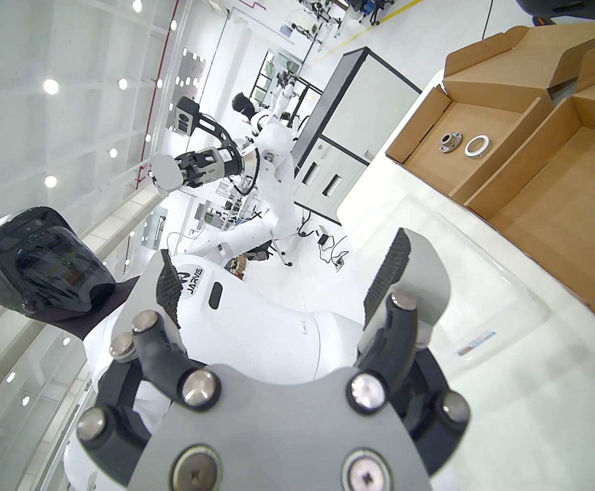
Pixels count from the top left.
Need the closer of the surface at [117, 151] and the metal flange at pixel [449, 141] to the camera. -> The metal flange at pixel [449, 141], it seems.
